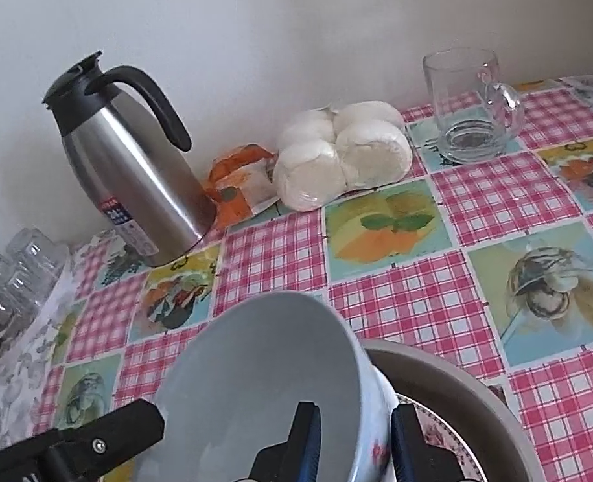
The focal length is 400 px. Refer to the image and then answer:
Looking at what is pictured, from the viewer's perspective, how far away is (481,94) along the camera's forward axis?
13.61 inches

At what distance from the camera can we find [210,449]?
148 millimetres

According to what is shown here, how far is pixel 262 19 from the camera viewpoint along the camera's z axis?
0.497 m

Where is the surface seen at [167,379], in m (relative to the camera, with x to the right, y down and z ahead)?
(-0.057, 0.057, 0.158)

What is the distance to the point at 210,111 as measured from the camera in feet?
1.915

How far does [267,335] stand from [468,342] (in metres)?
0.173

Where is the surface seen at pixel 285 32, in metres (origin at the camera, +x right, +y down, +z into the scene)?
(-0.024, -0.297, 0.511)

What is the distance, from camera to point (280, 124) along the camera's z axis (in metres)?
0.602

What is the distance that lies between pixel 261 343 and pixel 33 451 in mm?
102

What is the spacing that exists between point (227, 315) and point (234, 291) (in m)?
0.240

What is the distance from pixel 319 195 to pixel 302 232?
0.045 m

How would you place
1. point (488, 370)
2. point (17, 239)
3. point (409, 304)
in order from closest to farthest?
point (488, 370), point (409, 304), point (17, 239)

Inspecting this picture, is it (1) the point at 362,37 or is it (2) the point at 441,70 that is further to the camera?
(1) the point at 362,37

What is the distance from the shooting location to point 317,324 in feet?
0.461

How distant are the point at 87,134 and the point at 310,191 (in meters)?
0.263

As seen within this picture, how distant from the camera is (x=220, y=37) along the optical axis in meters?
0.513

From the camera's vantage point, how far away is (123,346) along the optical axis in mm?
418

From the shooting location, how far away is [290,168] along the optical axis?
40.5 cm

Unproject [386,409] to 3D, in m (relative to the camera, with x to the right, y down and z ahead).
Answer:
(0.025, 0.048, 0.104)

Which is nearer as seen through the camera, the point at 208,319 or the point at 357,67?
the point at 208,319

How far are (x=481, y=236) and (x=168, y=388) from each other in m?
0.280

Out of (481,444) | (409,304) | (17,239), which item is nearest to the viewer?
(481,444)

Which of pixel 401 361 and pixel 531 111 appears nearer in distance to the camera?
pixel 401 361
